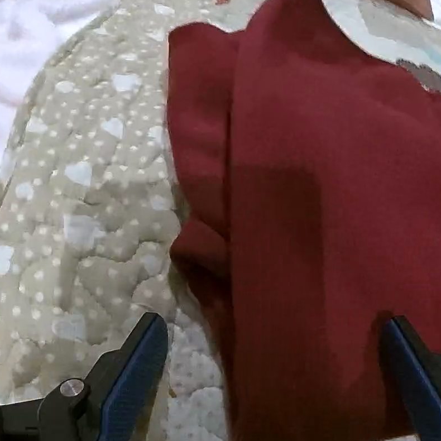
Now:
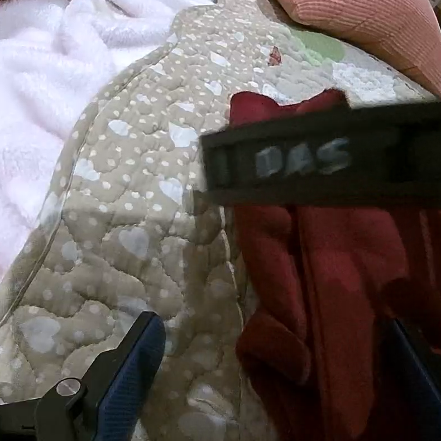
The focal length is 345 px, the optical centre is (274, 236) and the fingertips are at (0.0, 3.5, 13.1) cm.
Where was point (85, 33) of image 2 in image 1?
[33, 17]
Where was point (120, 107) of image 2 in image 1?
[65, 70]
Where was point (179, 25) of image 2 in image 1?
out of view
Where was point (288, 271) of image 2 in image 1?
[211, 179]
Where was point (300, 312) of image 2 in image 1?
[221, 214]
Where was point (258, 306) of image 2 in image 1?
[191, 214]
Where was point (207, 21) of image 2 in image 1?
out of view
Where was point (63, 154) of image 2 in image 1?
[17, 118]
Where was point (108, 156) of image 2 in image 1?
[55, 111]
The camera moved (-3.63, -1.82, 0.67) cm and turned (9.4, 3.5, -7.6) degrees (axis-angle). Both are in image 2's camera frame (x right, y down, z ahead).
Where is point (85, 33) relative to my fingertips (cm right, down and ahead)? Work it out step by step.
In image 1: (33, 17)
Lens distortion: too large to triangulate
Depth ≈ 16.1 cm
Right of the camera ≈ -11.6 cm
Down from the camera ≈ -12.4 cm
From the fingertips = (right, down, depth) - fingertips = (-11.6, -12.4, 16.1) - (0.0, 3.5, 13.1) = (-11.6, -15.9, 3.0) cm
Between the fingers? no
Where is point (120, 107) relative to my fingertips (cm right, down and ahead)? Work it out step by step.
In image 1: (65, 70)
Lens distortion: too large to triangulate
Depth ≈ 14.4 cm
Right of the camera ≈ -7.3 cm
Down from the camera ≈ -6.1 cm
From the fingertips = (right, down, depth) - fingertips = (-7.3, -6.1, 14.4) - (0.0, 3.5, 13.1) = (-7.3, -9.6, 1.3) cm
Between the fingers? no
